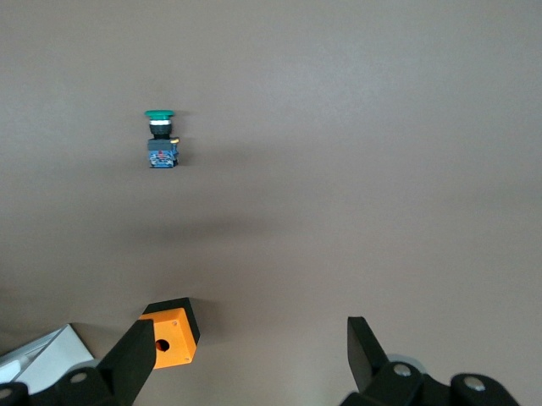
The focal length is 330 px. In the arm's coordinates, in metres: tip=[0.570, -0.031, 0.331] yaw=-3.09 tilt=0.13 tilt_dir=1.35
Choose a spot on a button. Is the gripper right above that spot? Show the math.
Button: at (162, 139)
Going straight down, the gripper lands at: (271, 189)
Offset right in the picture ≈ -0.148 m
Offset up in the picture ≈ 0.078 m
Picture right, in the arm's axes = (cos(yaw), sin(yaw)) = (cos(-3.09), sin(-3.09)) = (-0.999, -0.052)
Picture up, in the arm's axes = (-sin(yaw), cos(yaw)) = (0.052, -0.999)
Move = offset right × picture right + offset up × picture up = -0.148 × (-0.999, -0.052) + 0.078 × (0.052, -0.999) = (0.152, -0.070) m
New position = tip + move = (0.570, -0.031) + (0.152, -0.070) = (0.722, -0.101) m
Length of the move = √(0.152² + (-0.070)²) = 0.167 m
Lined up (within 0.02 m)? 0.167 ≥ 0.02, so no
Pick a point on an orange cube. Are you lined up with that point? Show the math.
Orange cube: at (174, 334)
Going straight down, the gripper lands at: (271, 189)
Offset right in the picture ≈ -0.146 m
Offset up in the picture ≈ -0.208 m
Picture right, in the arm's axes = (cos(yaw), sin(yaw)) = (cos(-3.09), sin(-3.09)) = (-0.999, -0.052)
Picture up, in the arm's axes = (-sin(yaw), cos(yaw)) = (0.052, -0.999)
Move = offset right × picture right + offset up × picture up = -0.146 × (-0.999, -0.052) + (-0.208) × (0.052, -0.999) = (0.135, 0.215) m
New position = tip + move = (0.570, -0.031) + (0.135, 0.215) = (0.705, 0.184) m
Length of the move = √(0.135² + 0.215²) = 0.254 m
Lined up (within 0.02 m)? 0.254 ≥ 0.02, so no
